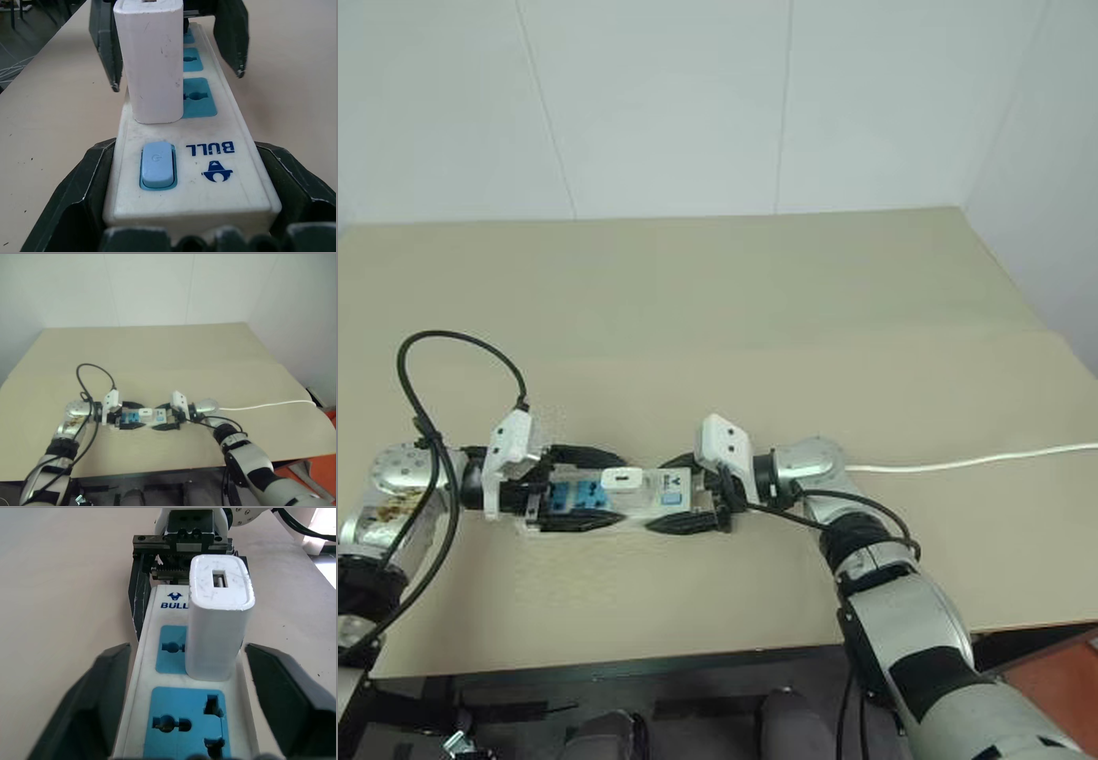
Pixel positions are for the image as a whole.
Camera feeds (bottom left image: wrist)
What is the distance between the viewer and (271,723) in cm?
8.1

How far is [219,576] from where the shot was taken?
0.289 ft

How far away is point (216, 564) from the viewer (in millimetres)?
90

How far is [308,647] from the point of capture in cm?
15.9

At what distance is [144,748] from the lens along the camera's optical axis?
0.267 ft

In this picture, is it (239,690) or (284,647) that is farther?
(284,647)

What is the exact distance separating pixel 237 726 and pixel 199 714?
0.017 meters

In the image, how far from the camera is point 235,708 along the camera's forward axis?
9.3 centimetres

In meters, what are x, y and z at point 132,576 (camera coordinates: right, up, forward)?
(-0.026, 0.043, 0.156)

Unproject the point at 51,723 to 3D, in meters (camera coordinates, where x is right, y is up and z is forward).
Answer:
(-0.034, -0.026, 0.060)

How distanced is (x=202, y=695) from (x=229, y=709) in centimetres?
1.3

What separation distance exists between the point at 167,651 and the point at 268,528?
301 millimetres

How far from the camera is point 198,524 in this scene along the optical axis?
14.7 cm

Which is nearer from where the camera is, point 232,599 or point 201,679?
point 232,599

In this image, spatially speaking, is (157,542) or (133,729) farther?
(157,542)

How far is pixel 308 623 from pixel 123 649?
0.161 m

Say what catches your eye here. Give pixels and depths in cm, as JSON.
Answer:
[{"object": "white charger", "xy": [219, 618], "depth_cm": 7.3}]

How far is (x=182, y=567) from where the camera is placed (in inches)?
6.62
